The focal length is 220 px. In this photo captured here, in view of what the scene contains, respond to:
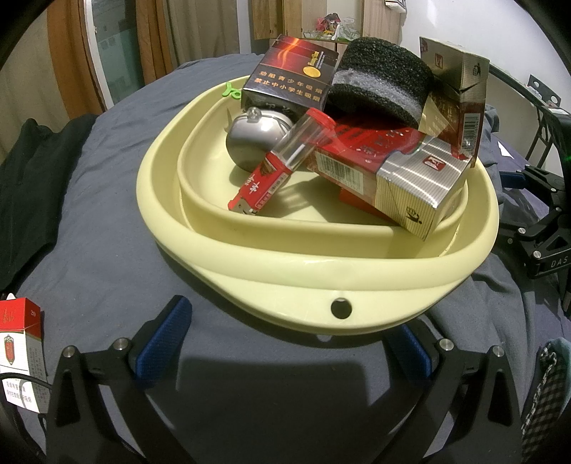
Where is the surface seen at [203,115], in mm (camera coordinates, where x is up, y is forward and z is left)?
(119, 184, 79)

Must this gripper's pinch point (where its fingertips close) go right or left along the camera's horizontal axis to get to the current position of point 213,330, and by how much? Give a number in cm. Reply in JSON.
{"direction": "left", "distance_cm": 3.6}

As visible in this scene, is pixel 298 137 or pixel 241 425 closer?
pixel 241 425

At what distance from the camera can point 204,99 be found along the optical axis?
186 millimetres

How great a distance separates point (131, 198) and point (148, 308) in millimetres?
110

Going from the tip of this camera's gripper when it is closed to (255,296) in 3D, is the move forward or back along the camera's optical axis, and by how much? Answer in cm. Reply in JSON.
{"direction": "back", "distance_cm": 5.0}

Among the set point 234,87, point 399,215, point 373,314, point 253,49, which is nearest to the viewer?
point 373,314

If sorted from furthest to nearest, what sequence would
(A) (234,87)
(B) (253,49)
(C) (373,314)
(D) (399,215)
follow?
(B) (253,49)
(A) (234,87)
(D) (399,215)
(C) (373,314)

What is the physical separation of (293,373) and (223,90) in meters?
0.260

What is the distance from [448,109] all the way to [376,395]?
0.600 feet

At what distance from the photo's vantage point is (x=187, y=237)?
91 millimetres

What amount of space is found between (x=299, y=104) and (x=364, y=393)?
170mm

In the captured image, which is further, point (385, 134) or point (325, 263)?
point (385, 134)

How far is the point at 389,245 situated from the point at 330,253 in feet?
0.099

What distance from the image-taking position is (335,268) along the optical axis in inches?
3.17

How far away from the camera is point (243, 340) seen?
4.04 inches

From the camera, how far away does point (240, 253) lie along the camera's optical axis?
3.36 inches

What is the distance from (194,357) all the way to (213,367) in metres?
0.012

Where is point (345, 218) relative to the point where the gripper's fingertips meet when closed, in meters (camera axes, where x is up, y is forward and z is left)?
(0.047, 0.011, -0.041)

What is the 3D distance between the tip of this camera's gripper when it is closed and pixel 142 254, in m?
0.101

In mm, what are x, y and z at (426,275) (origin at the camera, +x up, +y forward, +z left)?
(-16, 78, -59)

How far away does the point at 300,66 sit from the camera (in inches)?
5.02

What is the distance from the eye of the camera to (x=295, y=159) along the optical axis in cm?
11.3

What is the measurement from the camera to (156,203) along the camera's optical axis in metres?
0.105

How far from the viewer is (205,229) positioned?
0.122 metres

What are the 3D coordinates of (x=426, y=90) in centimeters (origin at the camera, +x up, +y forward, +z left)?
(9.4, 9.7, -9.1)

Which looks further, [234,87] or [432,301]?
[234,87]
